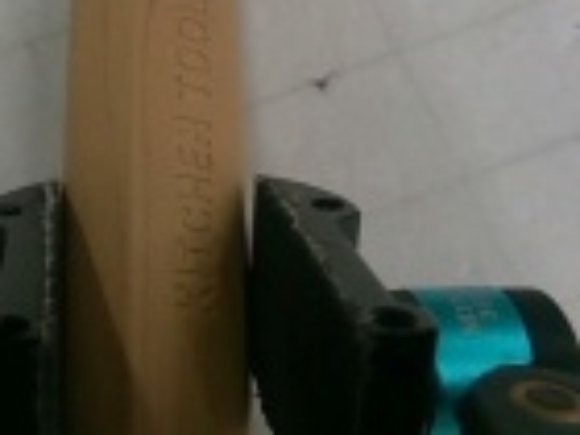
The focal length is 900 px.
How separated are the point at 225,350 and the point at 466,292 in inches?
0.88

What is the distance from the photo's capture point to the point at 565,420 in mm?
69

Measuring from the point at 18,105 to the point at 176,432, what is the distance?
5.6cm

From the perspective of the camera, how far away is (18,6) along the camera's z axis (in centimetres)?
12.1

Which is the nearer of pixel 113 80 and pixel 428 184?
pixel 113 80

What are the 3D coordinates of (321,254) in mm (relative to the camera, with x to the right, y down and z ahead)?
(2, 3, 79)

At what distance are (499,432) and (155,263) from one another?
1.37 inches

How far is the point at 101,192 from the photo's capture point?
89mm

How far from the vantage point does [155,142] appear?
0.090 m

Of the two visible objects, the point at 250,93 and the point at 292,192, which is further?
the point at 250,93

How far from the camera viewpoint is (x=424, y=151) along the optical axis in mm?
129

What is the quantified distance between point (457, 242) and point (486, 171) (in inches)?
0.43

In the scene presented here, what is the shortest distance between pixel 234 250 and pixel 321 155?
0.121 feet

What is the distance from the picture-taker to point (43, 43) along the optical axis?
12.0 cm

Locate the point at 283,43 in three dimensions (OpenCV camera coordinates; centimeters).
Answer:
(-0.1, -2.4, 12.8)

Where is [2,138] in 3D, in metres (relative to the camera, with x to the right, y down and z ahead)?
(-0.038, -0.011, 0.116)

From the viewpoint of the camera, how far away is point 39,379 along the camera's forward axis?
0.066 metres

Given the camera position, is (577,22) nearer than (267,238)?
No

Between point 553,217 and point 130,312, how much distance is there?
0.067 meters

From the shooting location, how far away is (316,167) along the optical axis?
125 mm

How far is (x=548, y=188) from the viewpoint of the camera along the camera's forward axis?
5.16 inches
